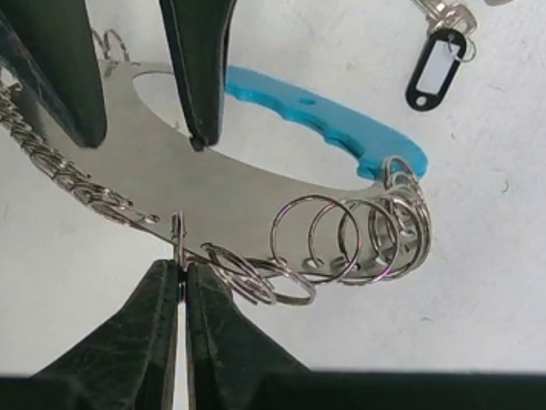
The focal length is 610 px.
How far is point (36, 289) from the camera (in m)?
0.419
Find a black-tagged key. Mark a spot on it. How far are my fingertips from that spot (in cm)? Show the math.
Where the fingertips would meet: pixel (181, 275), depth ≈ 14.9 cm
Black-tagged key: pixel (447, 46), depth ≈ 33.5 cm
Ahead = object depth - fingertip depth = 33.5 - 14.9 = 18.6 cm
Right of the fingertips ≈ 14.5 cm
Down from the fingertips ≈ -10.4 cm
Distance = √(ahead² + right² + down²) = √(18.6² + 14.5² + (-10.4)²) = 25.8 cm
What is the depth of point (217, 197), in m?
0.168
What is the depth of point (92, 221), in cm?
39.4
